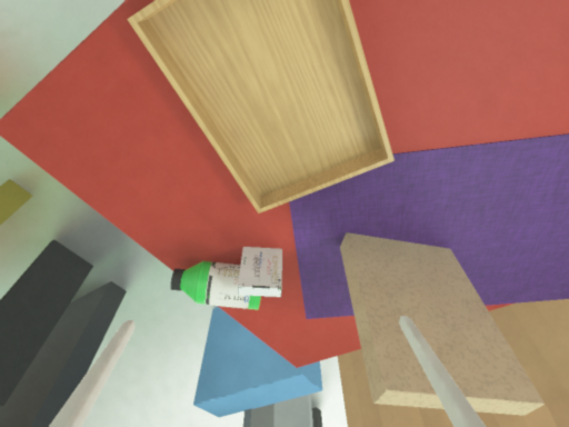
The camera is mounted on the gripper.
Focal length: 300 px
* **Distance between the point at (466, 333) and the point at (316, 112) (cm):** 27.8
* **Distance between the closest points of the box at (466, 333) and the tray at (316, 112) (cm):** 9.9
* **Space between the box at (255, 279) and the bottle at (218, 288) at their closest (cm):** 0.5
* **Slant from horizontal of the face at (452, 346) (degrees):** 90
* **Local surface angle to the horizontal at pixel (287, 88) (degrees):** 0
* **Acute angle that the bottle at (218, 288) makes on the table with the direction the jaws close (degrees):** 9
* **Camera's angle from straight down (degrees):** 38
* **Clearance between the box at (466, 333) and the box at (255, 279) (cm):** 8.2
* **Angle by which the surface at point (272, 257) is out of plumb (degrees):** 0
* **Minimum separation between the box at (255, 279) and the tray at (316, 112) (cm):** 8.5
